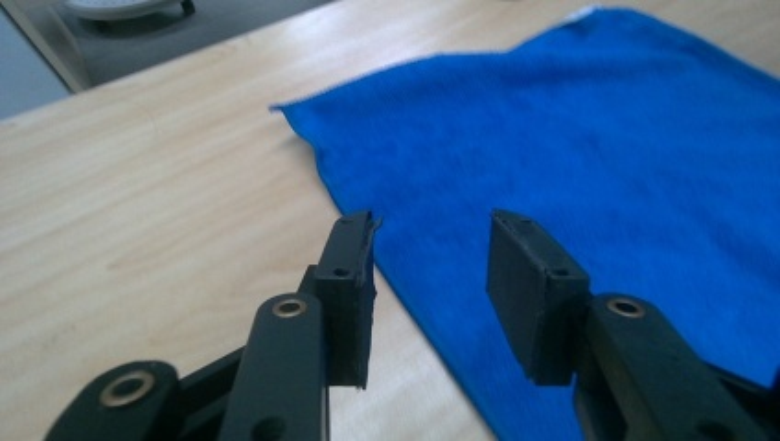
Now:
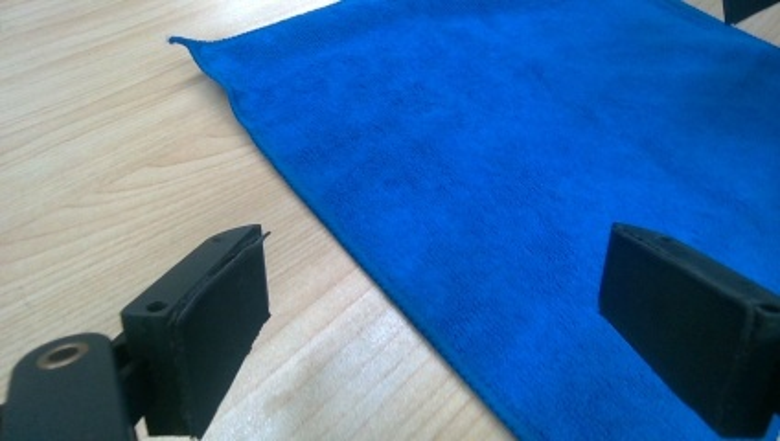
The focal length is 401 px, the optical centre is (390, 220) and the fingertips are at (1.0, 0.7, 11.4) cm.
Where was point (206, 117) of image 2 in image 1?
[296, 177]
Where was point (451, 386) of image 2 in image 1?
out of view
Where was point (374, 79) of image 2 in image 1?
[437, 143]
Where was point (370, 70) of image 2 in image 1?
[435, 134]
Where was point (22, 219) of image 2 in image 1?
[172, 319]
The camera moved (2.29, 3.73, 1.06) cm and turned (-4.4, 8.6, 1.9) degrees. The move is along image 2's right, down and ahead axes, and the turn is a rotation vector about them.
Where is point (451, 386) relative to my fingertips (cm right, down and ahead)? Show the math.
Match in image 1: out of view, so can't triangulate
Depth ≈ 14.0 cm
Right of the camera = (x − centre x) × depth ÷ focal length = (451 − 390) × 14.0 ÷ 401 = 2.1 cm
Down from the camera = (y − centre y) × depth ÷ focal length = (386 − 220) × 14.0 ÷ 401 = 5.8 cm
From the fingertips = (right, down, depth) − fingertips = (2.1, 5.8, 14.0) − (1.0, 0.7, 11.4) = (1.1, 5.1, 2.6) cm
Between the fingers? no
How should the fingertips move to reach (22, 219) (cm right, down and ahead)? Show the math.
Match in image 1: (172, 319)
Lens distortion: small
With the camera's turn undone = (172, 319) rotated by (4.4, -8.6, -1.9) degrees = (95, 304)
Disparity in y = 304 − 219 = 85 px
Pixels from centre = 304 − 220 = 84 px
Depth = (focal length × move down − pixels from centre × move ahead) ÷ disparity = (401 × 3.73 − 84 × 1.06) ÷ 85 = (1495.73 − 89.04) ÷ 85 = 1406.69 ÷ 85 = 16.5 cm
Right of the camera ≈ -15.3 cm
Down from the camera ≈ 0.0 cm
From the fingertips = (right, down, depth) − fingertips = (-15.3, 0.0, 16.5) − (1.0, 0.7, 11.4) = (-16.3, -0.7, 5.1) cm
Between the fingers? no
